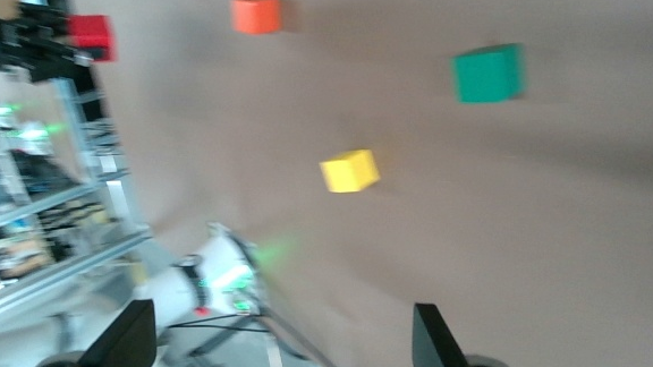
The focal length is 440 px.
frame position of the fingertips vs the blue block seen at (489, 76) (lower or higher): Lower
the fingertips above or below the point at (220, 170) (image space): Below
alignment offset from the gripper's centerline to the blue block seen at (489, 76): Right 18.1 cm, up 10.3 cm
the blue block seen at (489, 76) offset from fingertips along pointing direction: 27.4 cm
